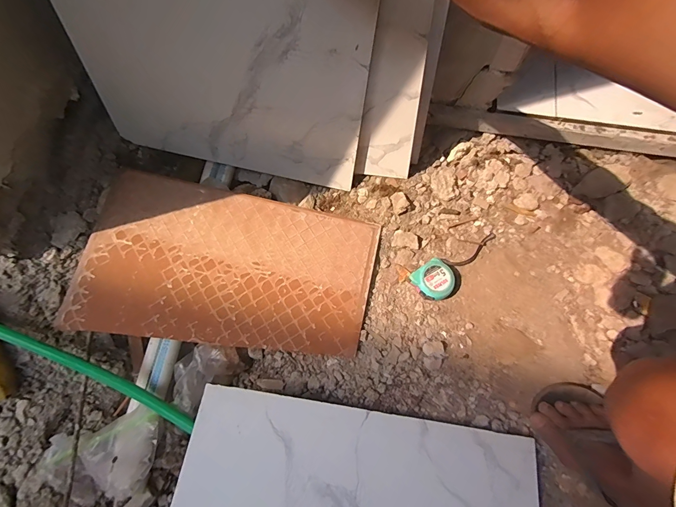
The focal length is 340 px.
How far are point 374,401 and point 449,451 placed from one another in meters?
0.13

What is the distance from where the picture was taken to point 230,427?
495mm

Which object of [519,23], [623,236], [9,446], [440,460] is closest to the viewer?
[519,23]

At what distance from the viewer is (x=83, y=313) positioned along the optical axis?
1.847 feet

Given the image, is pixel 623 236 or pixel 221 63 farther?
pixel 623 236

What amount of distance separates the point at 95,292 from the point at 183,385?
0.22 m

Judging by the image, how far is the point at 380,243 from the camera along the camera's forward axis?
2.058 ft

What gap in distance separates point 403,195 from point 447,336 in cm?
26.5

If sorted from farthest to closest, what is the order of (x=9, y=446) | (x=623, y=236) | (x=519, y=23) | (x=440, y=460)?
(x=623, y=236)
(x=9, y=446)
(x=440, y=460)
(x=519, y=23)

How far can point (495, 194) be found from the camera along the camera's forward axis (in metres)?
0.66

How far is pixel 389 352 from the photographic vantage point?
571 millimetres

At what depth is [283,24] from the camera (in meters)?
0.47

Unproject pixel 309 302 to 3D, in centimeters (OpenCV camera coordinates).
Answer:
(-4.9, 8.5, 59.0)

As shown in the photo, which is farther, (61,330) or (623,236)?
(623,236)

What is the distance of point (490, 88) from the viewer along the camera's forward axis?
2.026 feet

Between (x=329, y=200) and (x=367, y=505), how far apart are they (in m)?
0.51

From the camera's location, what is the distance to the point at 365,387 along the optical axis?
0.56 meters

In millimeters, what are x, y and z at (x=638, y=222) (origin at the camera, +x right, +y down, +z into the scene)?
(558, -57, 636)

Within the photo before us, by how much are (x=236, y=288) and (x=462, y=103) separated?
54.0 centimetres

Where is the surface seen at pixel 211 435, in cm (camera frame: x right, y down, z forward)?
(-18.2, 26.1, 49.3)

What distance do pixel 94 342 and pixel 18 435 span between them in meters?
0.17

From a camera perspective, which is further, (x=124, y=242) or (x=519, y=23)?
(x=124, y=242)

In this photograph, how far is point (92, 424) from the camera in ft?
1.93
